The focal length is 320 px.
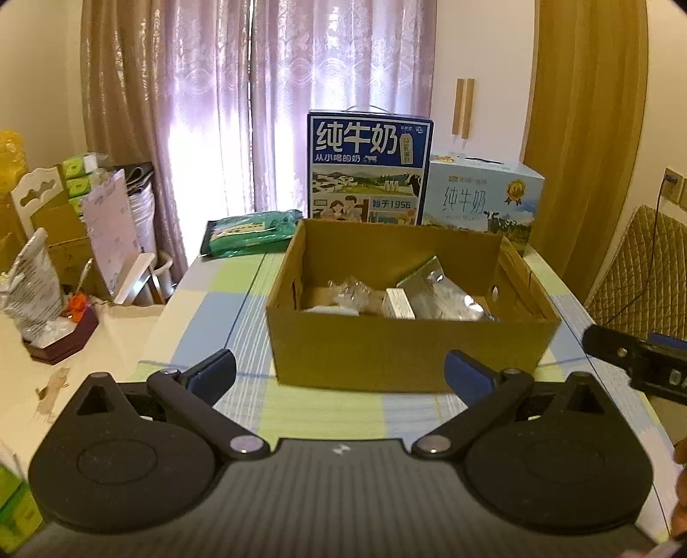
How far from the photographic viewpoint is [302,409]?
1.168 ft

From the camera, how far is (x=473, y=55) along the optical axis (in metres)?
0.83

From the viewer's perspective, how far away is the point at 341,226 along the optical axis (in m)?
0.48

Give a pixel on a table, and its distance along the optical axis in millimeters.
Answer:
(326, 412), 355 millimeters

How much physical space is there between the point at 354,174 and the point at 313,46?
1.06 m

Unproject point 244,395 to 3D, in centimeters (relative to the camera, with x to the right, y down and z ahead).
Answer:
(-12.0, 15.2, 36.5)

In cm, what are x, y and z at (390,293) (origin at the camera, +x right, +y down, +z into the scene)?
(6.8, 2.8, 44.9)

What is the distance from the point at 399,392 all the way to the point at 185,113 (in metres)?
1.50

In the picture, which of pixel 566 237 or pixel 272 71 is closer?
pixel 566 237

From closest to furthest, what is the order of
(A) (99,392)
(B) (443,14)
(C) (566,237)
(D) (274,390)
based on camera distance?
(A) (99,392), (D) (274,390), (C) (566,237), (B) (443,14)

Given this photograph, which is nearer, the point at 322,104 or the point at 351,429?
the point at 351,429

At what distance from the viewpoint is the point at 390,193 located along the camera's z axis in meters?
0.59

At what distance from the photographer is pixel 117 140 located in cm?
130.2

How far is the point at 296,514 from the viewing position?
4.1 cm

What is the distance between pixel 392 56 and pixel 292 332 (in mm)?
1379

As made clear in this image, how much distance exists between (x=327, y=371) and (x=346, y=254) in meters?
0.21

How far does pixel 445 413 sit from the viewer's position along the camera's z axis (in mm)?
353

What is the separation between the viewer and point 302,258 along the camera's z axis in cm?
47.9
